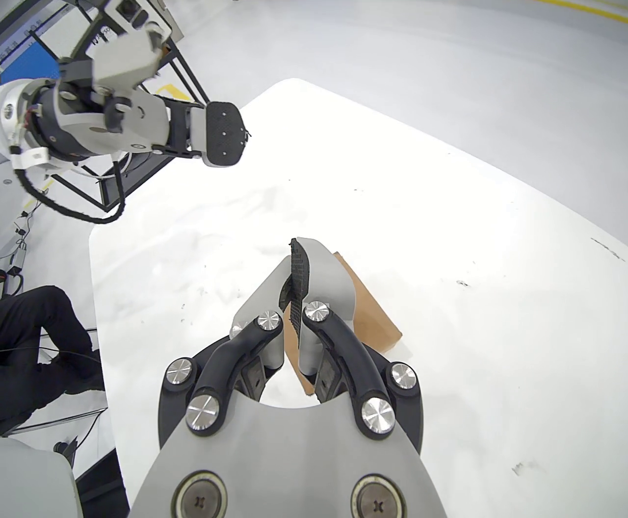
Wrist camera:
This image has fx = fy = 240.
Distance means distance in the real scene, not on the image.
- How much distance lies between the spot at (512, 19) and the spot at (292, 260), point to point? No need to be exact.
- 2.44m
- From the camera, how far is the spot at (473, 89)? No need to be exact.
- 1.17m
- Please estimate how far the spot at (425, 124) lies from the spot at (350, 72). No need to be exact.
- 0.78m
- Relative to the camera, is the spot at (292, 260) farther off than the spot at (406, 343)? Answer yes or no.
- no
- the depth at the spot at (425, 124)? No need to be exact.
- 1.19m
